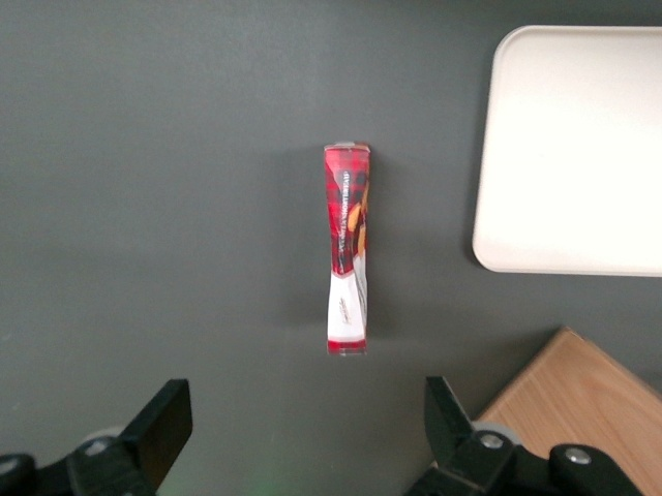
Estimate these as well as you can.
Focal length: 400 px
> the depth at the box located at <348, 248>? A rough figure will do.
38 centimetres
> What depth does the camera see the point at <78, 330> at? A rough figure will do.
54 centimetres
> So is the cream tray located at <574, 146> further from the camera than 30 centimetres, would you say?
yes
